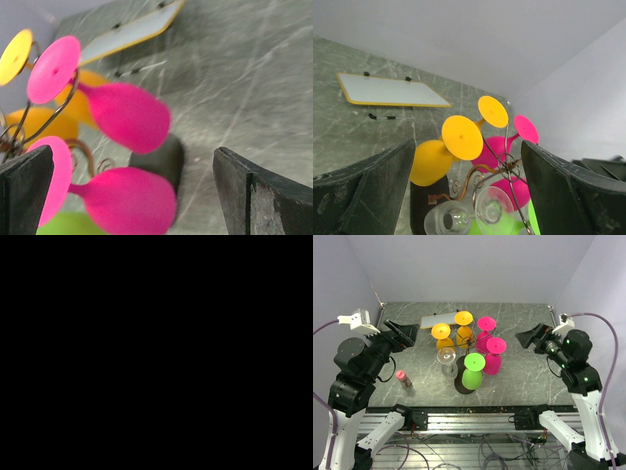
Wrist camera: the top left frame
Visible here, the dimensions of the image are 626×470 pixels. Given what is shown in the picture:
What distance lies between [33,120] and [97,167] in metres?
0.269

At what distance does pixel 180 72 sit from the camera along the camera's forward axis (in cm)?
61.5

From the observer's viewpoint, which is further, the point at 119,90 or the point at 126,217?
the point at 119,90

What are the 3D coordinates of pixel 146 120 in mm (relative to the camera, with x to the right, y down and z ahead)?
(-13, 3, 336)

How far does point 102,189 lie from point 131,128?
89 mm

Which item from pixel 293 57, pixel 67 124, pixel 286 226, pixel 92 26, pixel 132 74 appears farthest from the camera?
pixel 92 26

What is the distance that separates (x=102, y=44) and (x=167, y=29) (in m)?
0.167

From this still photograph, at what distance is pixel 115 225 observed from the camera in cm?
27.0

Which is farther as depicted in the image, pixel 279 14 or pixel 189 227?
pixel 279 14

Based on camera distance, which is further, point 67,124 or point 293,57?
point 293,57

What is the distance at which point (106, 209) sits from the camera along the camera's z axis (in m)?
0.261

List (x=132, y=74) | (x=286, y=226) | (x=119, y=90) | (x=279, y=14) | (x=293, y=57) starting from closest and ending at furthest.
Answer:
(x=286, y=226) → (x=119, y=90) → (x=293, y=57) → (x=279, y=14) → (x=132, y=74)

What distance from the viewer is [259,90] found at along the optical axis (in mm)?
505

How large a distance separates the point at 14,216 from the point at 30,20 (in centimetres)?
100.0

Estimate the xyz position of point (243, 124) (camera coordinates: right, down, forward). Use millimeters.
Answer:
(158, 13, 498)

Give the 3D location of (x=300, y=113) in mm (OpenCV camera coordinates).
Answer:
(237, -7, 456)

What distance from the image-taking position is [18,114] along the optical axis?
400mm

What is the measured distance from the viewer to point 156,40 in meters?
0.688

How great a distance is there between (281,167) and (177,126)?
213 millimetres

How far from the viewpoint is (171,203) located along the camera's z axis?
330 mm

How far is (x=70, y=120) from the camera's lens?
0.461 metres

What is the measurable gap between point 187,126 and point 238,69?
15.1 cm

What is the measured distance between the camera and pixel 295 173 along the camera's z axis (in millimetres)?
429
